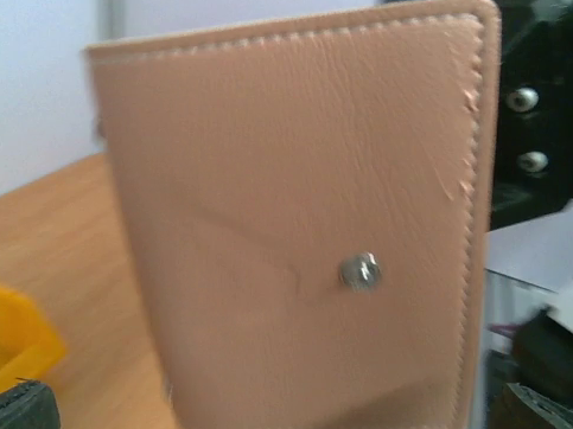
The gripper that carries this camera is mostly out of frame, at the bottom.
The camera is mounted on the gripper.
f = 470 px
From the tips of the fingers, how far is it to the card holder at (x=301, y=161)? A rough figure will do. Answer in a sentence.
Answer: Right now, the card holder at (x=301, y=161) is 2 inches from the gripper tips.
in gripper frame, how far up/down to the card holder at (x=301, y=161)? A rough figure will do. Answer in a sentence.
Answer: The gripper's vertical error to the card holder at (x=301, y=161), expressed in its own frame, is 2 inches up.
